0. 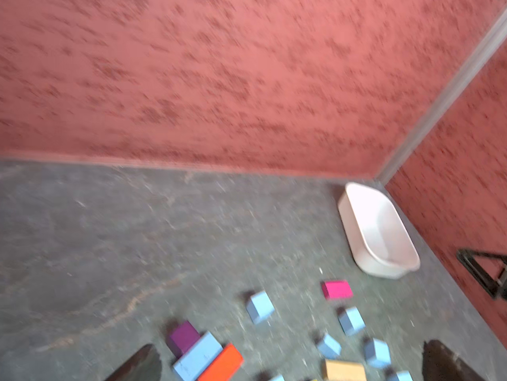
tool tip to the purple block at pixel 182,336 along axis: 179 millimetres.
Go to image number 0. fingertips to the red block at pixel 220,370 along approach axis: 164 millimetres.
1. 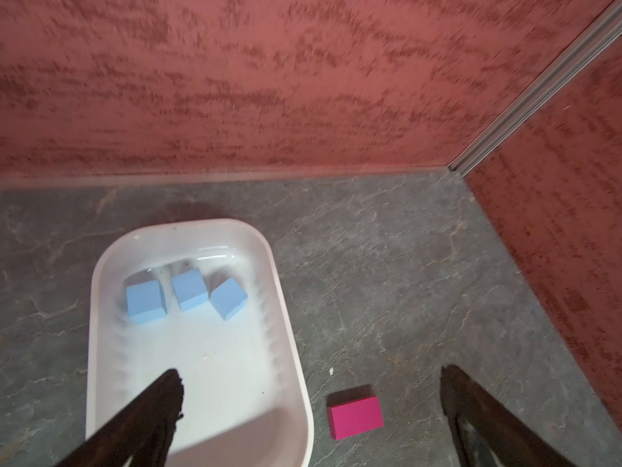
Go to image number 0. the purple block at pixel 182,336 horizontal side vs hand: Left.
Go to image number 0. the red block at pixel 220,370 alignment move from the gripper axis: 95 millimetres to the left; 261 millimetres down.
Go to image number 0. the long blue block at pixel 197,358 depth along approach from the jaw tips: 169 millimetres.
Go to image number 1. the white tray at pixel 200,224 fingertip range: 234 millimetres.
